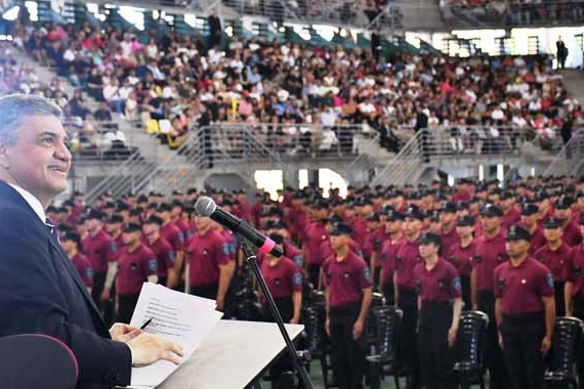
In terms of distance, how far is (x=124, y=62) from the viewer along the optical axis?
22.6 meters

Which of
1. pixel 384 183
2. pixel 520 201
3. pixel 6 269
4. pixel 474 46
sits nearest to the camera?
pixel 6 269

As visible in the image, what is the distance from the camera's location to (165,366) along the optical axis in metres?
2.88

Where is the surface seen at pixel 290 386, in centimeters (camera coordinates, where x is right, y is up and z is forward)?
(0, -63, 310)

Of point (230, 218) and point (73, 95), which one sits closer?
point (230, 218)

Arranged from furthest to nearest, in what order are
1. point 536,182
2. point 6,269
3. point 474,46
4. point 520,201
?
point 474,46, point 536,182, point 520,201, point 6,269

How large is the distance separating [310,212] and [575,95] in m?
21.2

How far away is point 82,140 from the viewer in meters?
18.4

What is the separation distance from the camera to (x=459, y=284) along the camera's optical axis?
843 centimetres

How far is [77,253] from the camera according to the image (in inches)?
423

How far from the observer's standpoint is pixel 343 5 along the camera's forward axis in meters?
32.8

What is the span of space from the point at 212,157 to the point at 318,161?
3101 mm

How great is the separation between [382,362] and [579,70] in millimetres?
28430

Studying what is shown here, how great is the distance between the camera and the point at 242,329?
3.23m

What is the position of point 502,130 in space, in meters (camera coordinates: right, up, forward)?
(6.42, 1.95, 28.61)

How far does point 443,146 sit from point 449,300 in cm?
1677

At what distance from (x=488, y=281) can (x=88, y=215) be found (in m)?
5.67

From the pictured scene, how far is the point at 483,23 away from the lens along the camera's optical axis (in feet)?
118

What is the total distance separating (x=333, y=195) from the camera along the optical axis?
1750cm

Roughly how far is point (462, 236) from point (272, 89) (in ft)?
53.4

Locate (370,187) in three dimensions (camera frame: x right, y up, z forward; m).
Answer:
(1.63, 0.14, 19.59)

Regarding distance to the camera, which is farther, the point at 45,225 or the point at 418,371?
the point at 418,371
